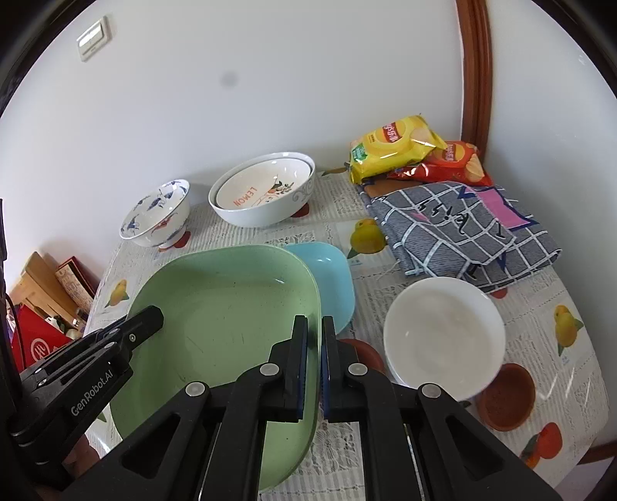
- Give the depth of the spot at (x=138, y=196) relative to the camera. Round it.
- Its depth is about 46 cm.
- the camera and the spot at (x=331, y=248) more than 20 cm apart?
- yes
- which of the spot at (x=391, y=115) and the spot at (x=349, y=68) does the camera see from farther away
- The spot at (x=391, y=115) is further.
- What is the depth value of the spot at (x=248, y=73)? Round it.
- Somewhere near 33 cm.
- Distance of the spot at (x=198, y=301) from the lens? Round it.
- I'd say 16 cm.
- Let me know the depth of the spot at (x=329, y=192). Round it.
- Its depth is about 44 cm.
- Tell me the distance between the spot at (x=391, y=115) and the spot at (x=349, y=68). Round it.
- Estimated: 15 cm.
